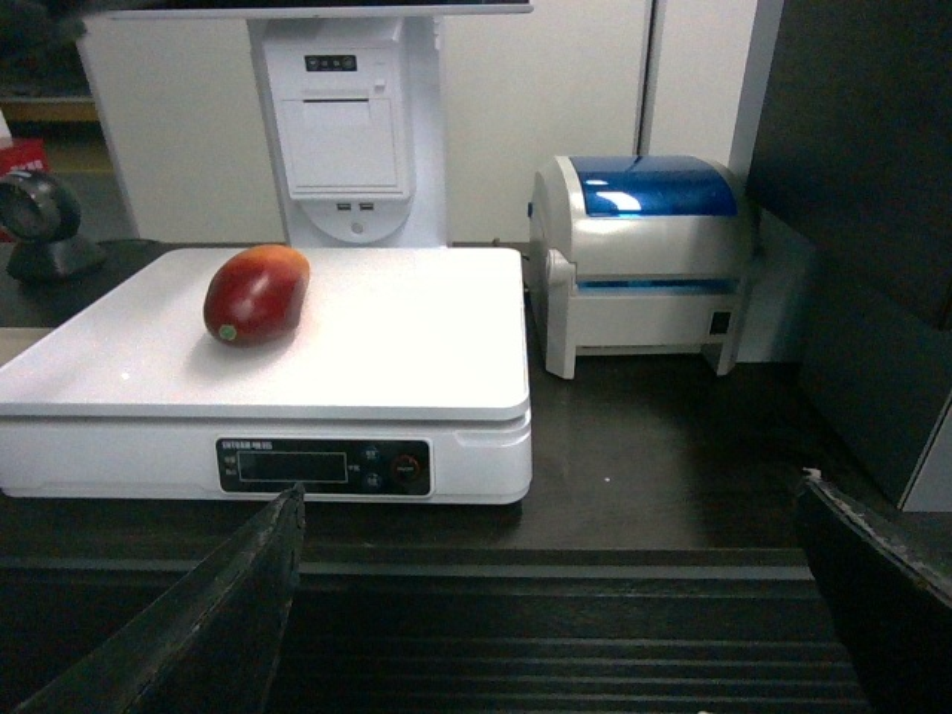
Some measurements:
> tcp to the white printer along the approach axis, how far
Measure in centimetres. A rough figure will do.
40
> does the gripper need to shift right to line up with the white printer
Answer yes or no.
yes
